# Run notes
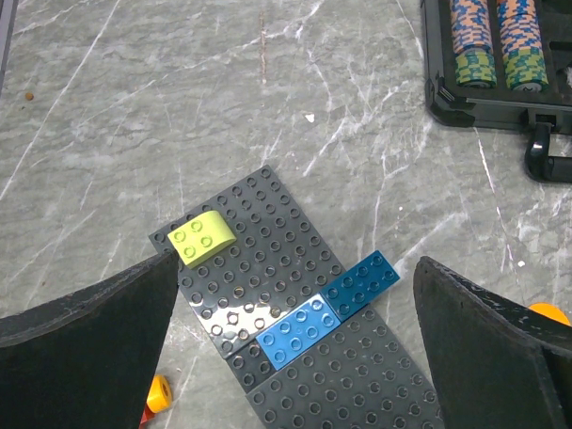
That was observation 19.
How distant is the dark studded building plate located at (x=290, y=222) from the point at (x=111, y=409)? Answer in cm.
27.7 cm
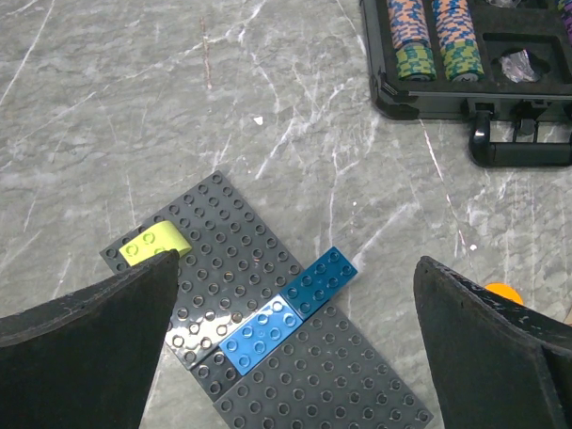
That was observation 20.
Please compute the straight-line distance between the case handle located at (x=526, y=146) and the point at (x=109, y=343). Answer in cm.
44.4 cm
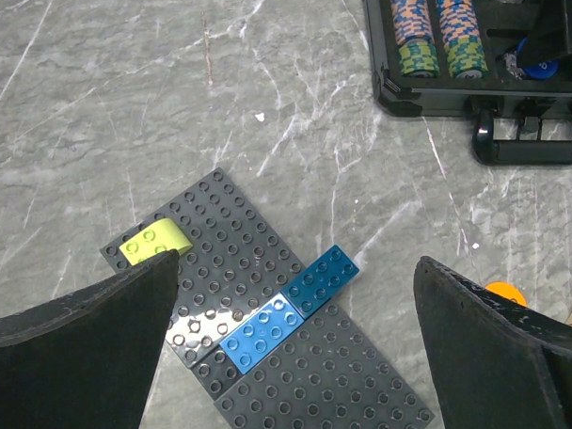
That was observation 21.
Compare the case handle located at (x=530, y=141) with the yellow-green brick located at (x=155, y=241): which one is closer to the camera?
The yellow-green brick
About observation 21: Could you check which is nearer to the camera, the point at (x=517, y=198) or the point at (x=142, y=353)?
The point at (x=142, y=353)
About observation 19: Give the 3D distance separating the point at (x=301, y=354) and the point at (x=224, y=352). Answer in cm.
6.4 cm
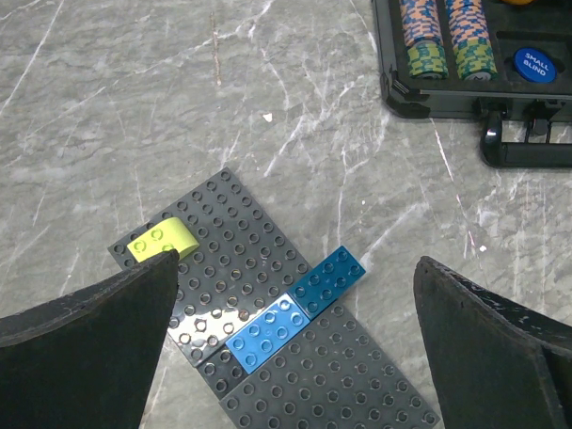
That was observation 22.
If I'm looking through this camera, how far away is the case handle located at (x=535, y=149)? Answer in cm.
40.7 cm
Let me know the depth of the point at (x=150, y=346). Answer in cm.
12.9 cm
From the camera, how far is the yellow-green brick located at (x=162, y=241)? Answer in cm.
34.3 cm
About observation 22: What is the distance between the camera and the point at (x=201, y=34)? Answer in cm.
46.9 cm
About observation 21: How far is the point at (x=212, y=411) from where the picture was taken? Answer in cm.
33.7 cm
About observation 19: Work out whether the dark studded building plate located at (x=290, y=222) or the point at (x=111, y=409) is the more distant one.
The dark studded building plate located at (x=290, y=222)
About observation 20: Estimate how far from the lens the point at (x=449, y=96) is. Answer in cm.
40.3 cm
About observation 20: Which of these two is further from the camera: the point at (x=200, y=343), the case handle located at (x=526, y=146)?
The case handle located at (x=526, y=146)
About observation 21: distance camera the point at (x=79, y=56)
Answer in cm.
44.9 cm
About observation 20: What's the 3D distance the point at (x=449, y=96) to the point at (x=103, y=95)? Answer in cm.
36.0 cm
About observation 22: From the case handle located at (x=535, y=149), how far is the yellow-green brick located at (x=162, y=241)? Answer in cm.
38.0 cm
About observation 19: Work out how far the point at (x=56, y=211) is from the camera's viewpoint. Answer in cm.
40.1 cm
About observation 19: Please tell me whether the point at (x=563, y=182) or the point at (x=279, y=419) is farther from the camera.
The point at (x=563, y=182)
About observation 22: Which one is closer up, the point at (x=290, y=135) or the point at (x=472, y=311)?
The point at (x=472, y=311)
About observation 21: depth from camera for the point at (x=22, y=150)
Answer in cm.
40.9 cm
